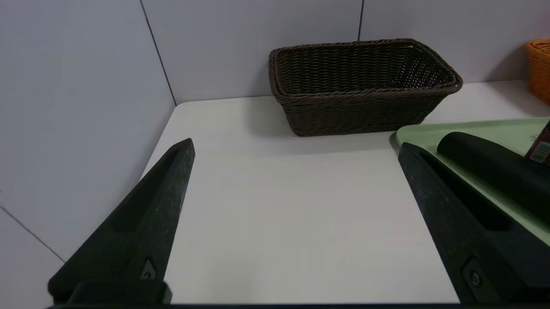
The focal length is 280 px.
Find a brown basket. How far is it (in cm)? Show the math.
Pixel: (352, 97)
Edge pixels: (272, 92), (461, 80)
Apparent size = √((461 - 272)² + (92 - 80)²) = 189 px
True size ≈ 29.0 cm
Distance = focal length × true size / apparent size = 280 × 29.0 / 189 = 43.0 cm
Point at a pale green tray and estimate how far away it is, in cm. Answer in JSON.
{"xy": [514, 133], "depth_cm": 46.5}
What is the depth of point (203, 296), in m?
0.301
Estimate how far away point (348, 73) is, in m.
0.572
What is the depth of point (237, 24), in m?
0.525
